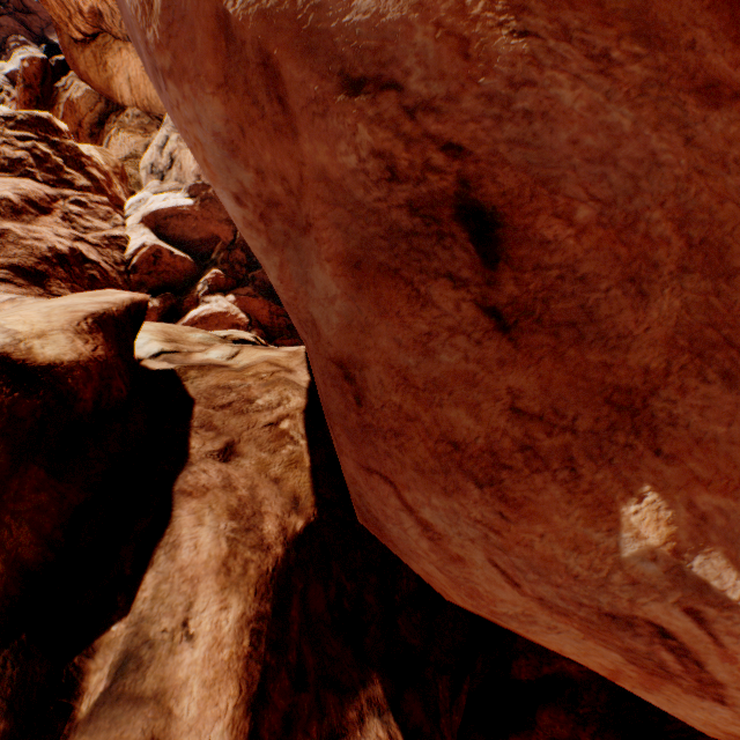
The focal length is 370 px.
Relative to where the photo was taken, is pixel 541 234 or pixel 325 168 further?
pixel 325 168

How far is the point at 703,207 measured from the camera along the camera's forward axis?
246cm

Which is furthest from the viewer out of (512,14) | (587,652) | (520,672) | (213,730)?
(520,672)

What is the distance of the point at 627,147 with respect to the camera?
241 centimetres

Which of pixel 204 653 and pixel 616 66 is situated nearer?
pixel 616 66

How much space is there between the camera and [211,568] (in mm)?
4699

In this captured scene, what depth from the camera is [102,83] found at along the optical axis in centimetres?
3316

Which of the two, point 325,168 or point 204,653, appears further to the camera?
point 204,653

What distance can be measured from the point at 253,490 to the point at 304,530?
105 centimetres

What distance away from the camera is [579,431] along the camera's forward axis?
2.80m

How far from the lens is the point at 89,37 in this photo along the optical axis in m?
30.8

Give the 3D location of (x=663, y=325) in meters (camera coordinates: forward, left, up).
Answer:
(2.53, -2.01, 0.30)

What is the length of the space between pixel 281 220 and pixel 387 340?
1.91 m

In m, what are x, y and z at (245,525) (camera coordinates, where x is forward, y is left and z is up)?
(5.32, 1.79, -2.24)

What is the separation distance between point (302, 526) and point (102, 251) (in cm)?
2079

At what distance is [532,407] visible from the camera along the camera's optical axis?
2922 millimetres

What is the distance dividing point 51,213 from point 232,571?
23.0m

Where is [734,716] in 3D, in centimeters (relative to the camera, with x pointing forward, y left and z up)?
(300, -296, -281)

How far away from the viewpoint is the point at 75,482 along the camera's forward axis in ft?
14.5

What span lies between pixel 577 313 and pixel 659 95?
1.43 meters

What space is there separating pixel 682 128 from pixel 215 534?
6.17 m

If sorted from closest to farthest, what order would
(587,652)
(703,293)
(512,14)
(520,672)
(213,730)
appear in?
1. (512,14)
2. (703,293)
3. (587,652)
4. (213,730)
5. (520,672)

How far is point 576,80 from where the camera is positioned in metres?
2.33
